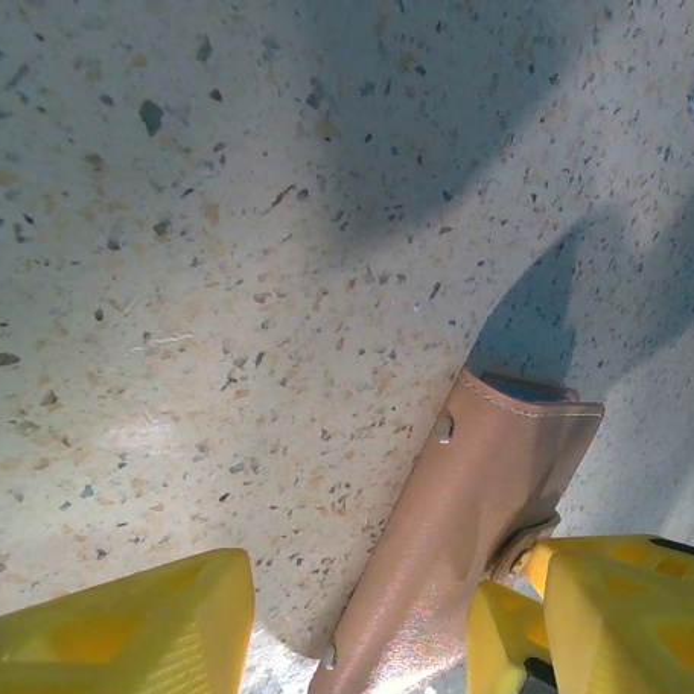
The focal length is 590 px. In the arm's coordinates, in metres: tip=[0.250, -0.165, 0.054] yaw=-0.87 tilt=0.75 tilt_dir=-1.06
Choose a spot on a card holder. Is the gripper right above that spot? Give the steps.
Card holder: pixel (466, 504)
Going straight down, the gripper lands at: (251, 440)
Gap right in the picture ≈ 0.046 m
Gap up in the picture ≈ -0.034 m
Picture right, in the arm's axes = (cos(yaw), sin(yaw)) = (cos(-0.87), sin(-0.87)) = (0.645, -0.764)
Picture up, in the arm's axes = (-sin(yaw), cos(yaw)) = (0.764, 0.645)
Move = gap right × picture right + gap up × picture up = 0.046 × (0.645, -0.764) + (-0.034) × (0.764, 0.645) = (0.004, -0.057) m
New position = tip + move = (0.250, -0.165) + (0.004, -0.057) = (0.254, -0.222) m
Distance to move = √(0.004² + (-0.057)²) = 0.057 m
Lined up (within 0.02 m)? 0.057 ≥ 0.02, so no
